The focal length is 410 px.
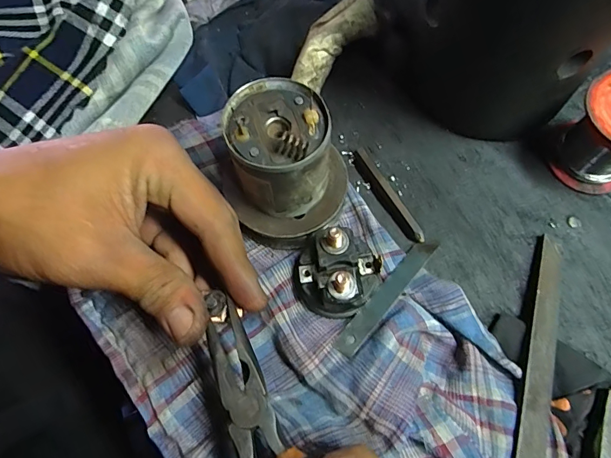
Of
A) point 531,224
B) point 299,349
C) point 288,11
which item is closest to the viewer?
point 299,349

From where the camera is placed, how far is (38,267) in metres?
0.178

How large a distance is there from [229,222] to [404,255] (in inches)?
4.10

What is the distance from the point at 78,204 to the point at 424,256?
177 millimetres

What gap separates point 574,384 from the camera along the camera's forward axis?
0.201 metres

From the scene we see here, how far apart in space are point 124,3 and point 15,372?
0.340 meters

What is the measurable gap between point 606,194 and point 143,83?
12.23 inches

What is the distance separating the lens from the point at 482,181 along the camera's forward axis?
258 mm

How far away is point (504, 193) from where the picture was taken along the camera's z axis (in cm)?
25.3

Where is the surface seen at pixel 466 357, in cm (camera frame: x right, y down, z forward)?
(8.4, 6.7, 20.8)

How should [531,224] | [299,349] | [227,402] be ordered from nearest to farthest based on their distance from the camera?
[227,402], [299,349], [531,224]

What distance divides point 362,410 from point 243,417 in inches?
2.24

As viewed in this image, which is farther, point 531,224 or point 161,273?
point 531,224

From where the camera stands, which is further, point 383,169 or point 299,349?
point 383,169

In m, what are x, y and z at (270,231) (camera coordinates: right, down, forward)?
(-0.019, 0.002, 0.233)

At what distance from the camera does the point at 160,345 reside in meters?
0.224

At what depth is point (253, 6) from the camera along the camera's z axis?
0.308 meters

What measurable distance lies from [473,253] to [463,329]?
5.2 cm

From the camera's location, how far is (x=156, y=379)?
215mm

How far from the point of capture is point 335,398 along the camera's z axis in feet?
0.667

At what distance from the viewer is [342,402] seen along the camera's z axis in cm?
20.2

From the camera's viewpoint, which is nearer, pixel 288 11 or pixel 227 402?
pixel 227 402

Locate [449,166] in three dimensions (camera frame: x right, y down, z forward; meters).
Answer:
(0.095, -0.041, 0.264)
